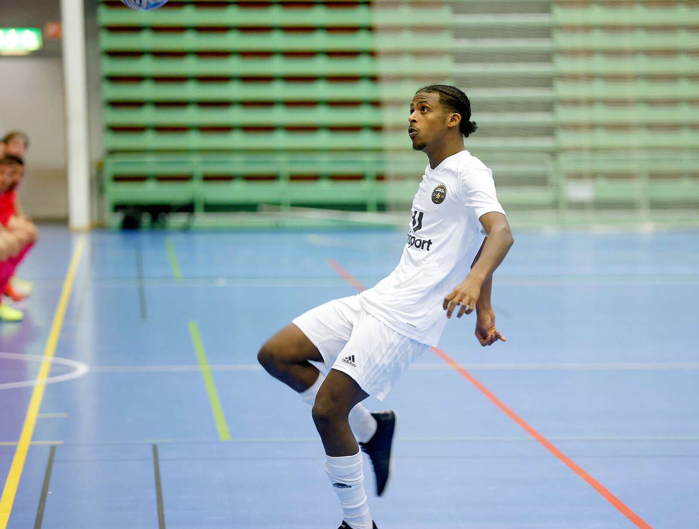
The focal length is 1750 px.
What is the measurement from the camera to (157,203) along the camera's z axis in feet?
105

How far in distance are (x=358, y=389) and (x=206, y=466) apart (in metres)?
2.01

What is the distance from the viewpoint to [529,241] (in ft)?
91.9

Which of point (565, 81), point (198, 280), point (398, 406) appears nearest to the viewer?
point (398, 406)

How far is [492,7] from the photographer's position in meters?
32.7

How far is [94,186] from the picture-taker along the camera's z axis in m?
33.9

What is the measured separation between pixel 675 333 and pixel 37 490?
26.1 feet

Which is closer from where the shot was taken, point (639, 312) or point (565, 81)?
point (639, 312)

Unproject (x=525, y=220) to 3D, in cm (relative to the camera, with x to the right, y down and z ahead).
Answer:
(321, -81, 3191)

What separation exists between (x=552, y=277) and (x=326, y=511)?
1352 cm

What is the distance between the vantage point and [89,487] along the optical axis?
23.2 feet

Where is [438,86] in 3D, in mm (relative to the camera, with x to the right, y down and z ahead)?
(306, -615, 6047)

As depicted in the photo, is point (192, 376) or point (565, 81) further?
point (565, 81)

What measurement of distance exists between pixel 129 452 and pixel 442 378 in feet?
11.4

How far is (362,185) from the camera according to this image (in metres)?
34.1

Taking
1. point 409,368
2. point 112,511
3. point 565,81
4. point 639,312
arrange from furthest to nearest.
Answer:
point 565,81 > point 639,312 > point 409,368 > point 112,511

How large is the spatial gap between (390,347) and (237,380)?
16.7 ft

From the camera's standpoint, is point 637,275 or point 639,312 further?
point 637,275

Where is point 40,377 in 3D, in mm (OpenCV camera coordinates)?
(-1905, 694, 10788)

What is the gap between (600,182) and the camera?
32016 millimetres

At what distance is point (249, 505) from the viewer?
672cm

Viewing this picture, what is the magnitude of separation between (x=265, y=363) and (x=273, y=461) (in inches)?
65.8

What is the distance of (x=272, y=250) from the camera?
25.1 m
